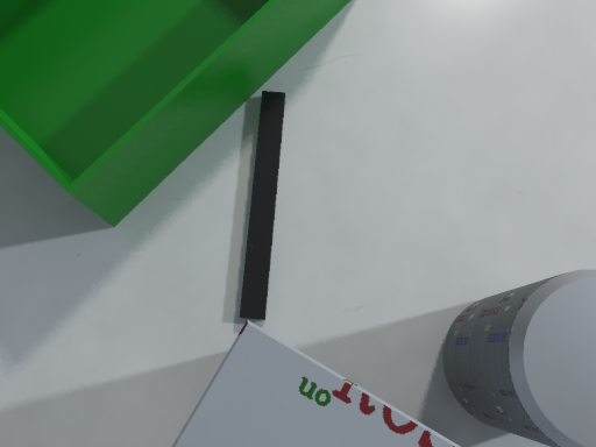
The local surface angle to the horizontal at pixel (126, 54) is 0 degrees.
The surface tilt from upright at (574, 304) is 90 degrees.
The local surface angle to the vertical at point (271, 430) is 90 degrees.
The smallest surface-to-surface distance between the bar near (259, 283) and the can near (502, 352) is 10.2 cm.
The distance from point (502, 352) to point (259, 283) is 14.4 cm.
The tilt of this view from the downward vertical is 13 degrees.
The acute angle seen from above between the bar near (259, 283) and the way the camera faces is 2 degrees.
